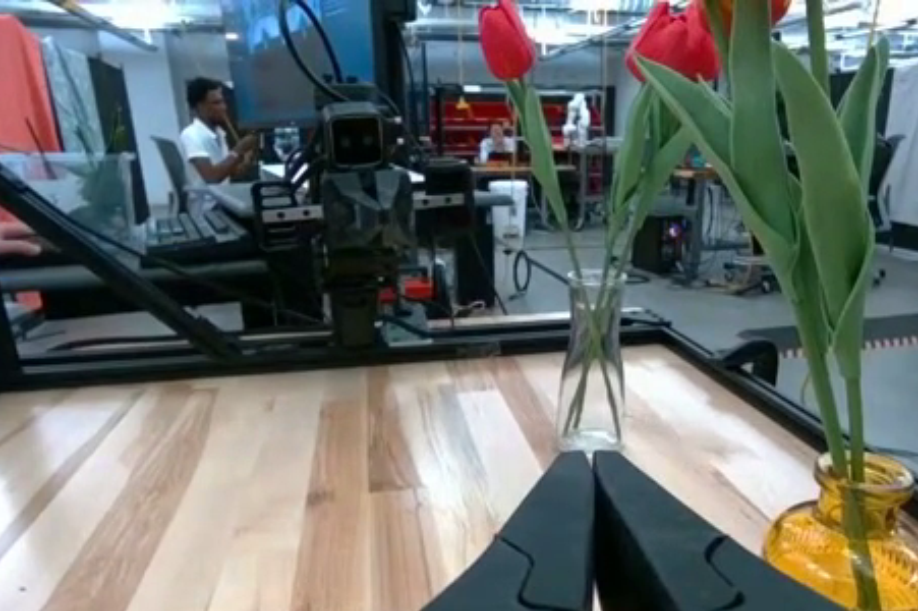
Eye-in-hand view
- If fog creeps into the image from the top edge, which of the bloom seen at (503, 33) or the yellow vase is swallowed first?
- the bloom
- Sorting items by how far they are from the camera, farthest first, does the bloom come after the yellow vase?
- no
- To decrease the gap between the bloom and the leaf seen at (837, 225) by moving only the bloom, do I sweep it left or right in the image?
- right
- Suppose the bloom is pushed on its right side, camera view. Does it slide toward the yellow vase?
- no
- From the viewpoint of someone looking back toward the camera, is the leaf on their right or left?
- left
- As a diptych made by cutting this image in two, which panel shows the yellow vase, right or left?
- right
